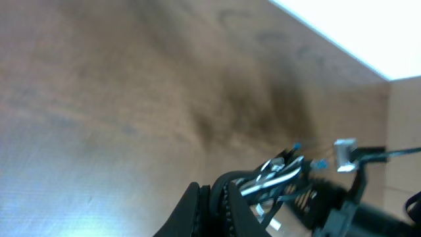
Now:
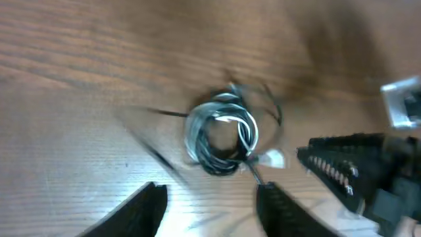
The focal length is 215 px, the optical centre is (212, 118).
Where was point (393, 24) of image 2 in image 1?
[313, 101]
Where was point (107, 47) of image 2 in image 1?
[92, 90]
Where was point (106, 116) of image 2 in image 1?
[78, 152]
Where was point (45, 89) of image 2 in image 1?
[22, 121]
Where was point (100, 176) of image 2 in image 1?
[59, 211]
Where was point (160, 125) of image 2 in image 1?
[129, 164]
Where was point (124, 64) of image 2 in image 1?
[105, 107]
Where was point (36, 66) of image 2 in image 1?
[17, 98]
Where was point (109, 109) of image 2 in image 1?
[83, 146]
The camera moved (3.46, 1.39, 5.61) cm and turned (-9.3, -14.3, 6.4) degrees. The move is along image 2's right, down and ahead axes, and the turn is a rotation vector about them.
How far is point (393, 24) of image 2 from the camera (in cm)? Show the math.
Same point in image 1: (313, 101)
Lens distortion: small
Corrected for the turn = (313, 101) rotated by (9.3, 14.3, -6.4) degrees = (389, 42)
Shift in y = 42 - 24 = 18 px
Pixels from centre = 42 - 118 = -76 px
Depth = (focal length × move down - pixels from centre × move ahead) / shift = (215 × 1.39 - (-76) × 5.61) / 18 = (298.85 - (-426.36)) / 18 = 725.21 / 18 = 40.3 cm
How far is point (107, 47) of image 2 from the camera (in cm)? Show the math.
Same point in image 1: (92, 90)
Lens distortion: small
Corrected for the turn = (92, 90) rotated by (9.3, 14.3, -6.4) degrees = (149, 68)
Shift in x = 149 - 107 = 42 px
Pixels from centre = 149 - 212 = -63 px
Depth = (focal length × move right - pixels from centre × move ahead) / shift = (215 × 3.46 - (-63) × 5.61) / 42 = (743.9 - (-353.43)) / 42 = 1097.33 / 42 = 26.1 cm
